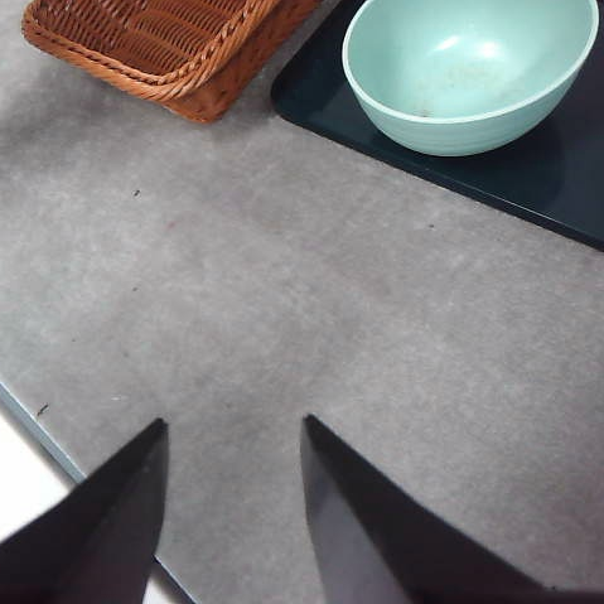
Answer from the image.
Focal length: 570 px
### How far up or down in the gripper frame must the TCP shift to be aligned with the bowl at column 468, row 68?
The gripper should go 77 mm up.

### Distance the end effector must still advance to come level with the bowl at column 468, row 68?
I'd say 264 mm.

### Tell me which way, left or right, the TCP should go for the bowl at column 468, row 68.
I'd say right.

